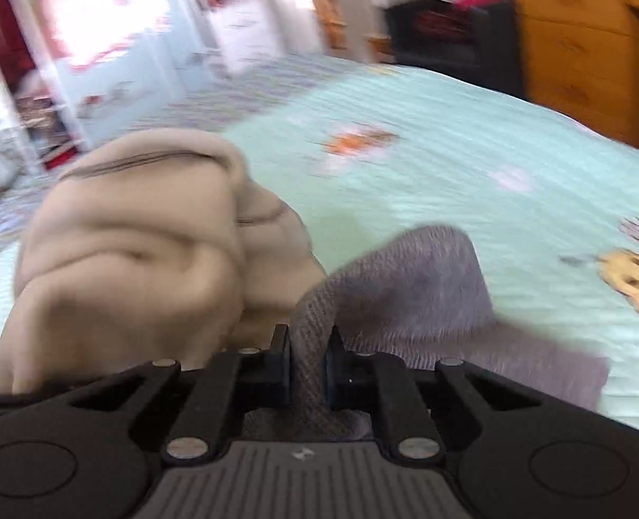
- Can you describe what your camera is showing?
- My gripper is pinching a piece of grey fabric beside a folded beige cloth item, over a mint green quilted bedspread with wooden drawers in the background.
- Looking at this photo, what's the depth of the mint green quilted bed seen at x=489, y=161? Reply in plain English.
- The mint green quilted bed seen at x=489, y=161 has a depth from the camera of 42cm.
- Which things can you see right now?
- I can see grey fabric, a beige folded cloth item, a mint green bedspread, wooden drawers, a dark object beside them and my black gripper.
